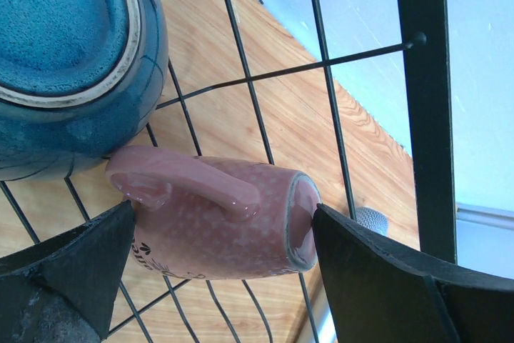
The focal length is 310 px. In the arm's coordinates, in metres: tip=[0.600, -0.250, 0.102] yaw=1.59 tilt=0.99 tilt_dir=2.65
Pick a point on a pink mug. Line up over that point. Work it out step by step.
Pink mug: pixel (225, 210)
Going straight down, the gripper lands at: (222, 210)
Gap right in the picture ≈ -0.011 m
Gap up in the picture ≈ 0.004 m
Picture right, in the arm's axes = (cos(yaw), sin(yaw)) = (cos(1.59), sin(1.59)) = (-0.019, 1.000)
Picture up, in the arm's axes = (-sin(yaw), cos(yaw)) = (-1.000, -0.019)
Move = gap right × picture right + gap up × picture up = -0.011 × (-0.019, 1.000) + 0.004 × (-1.000, -0.019) = (-0.004, -0.011) m
Target = tip + move = (0.600, -0.250) + (-0.004, -0.011) = (0.596, -0.261) m
Distance to move = √((-0.004)² + (-0.011)²) = 0.012 m
Lined up before moving (within 0.02 m)? 0.012 < 0.02, so yes
